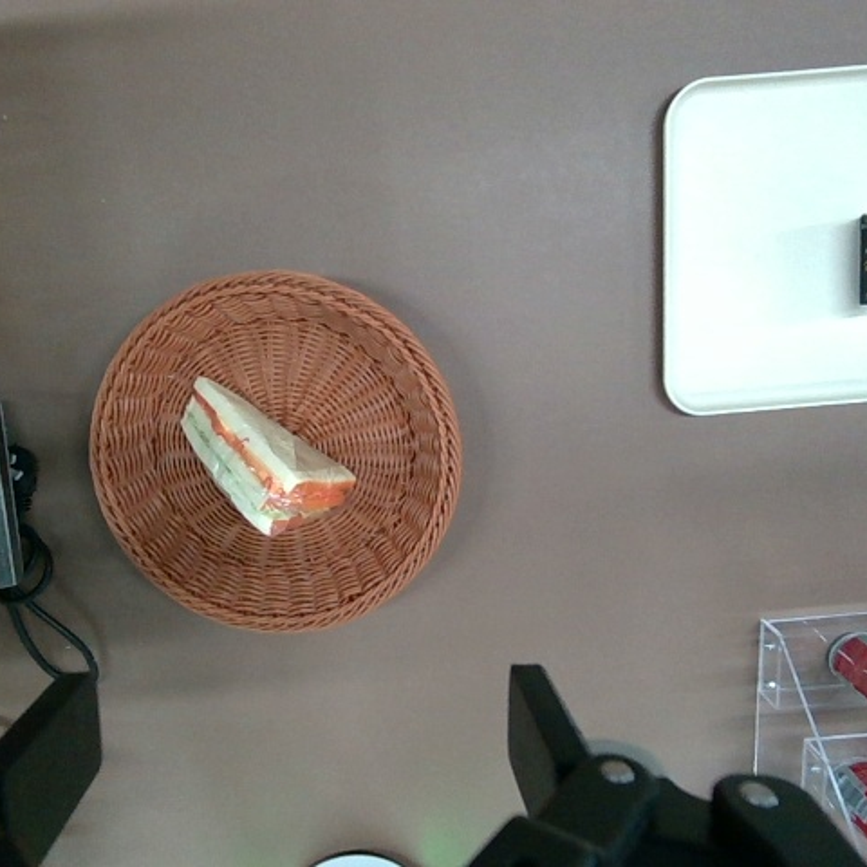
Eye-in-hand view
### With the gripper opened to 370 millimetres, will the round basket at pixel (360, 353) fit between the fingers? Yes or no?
Yes

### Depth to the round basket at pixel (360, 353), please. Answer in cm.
Close to 57.7 centimetres.

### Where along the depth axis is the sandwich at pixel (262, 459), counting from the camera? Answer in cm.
About 49.8 centimetres.

